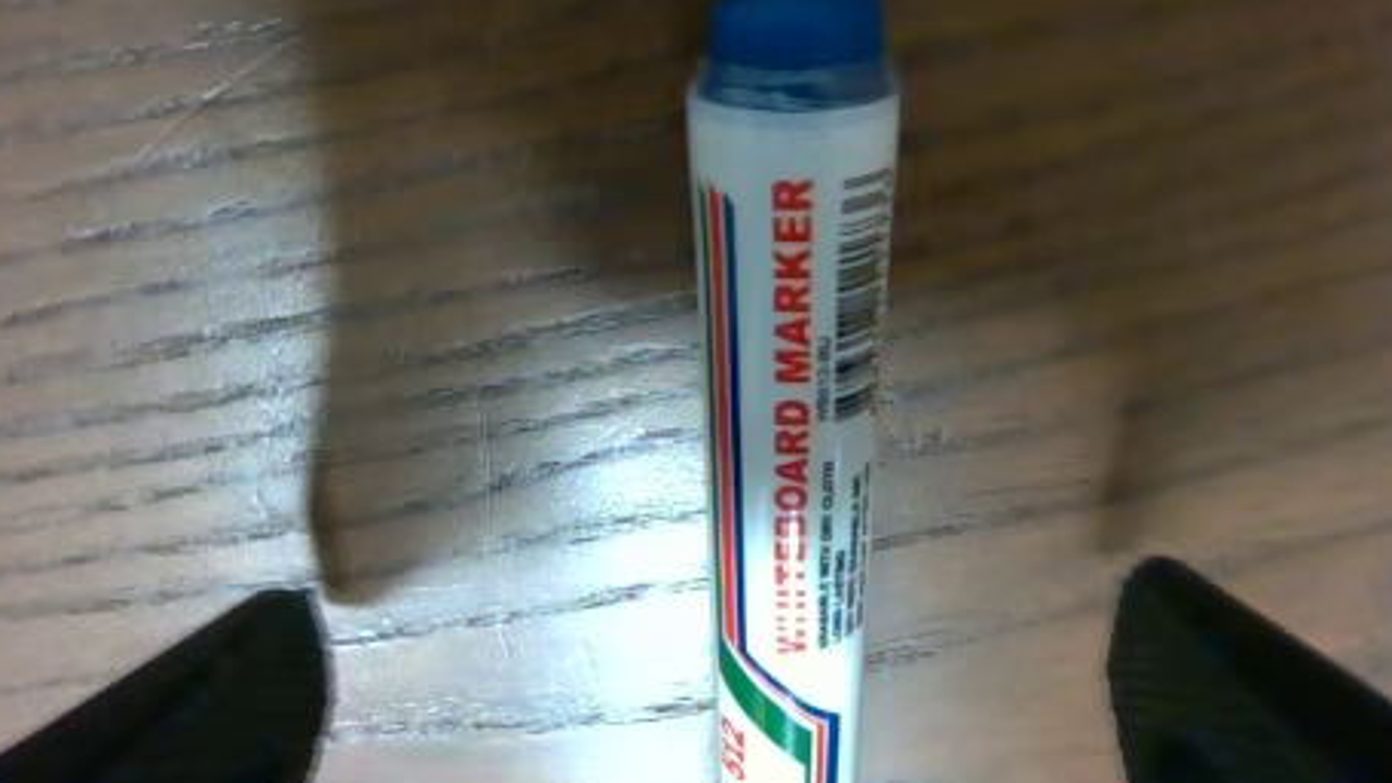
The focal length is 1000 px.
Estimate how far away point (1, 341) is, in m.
0.093
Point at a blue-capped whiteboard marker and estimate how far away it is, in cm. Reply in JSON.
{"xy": [796, 108], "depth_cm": 6.9}
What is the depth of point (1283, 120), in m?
0.086
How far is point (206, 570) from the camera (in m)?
0.104
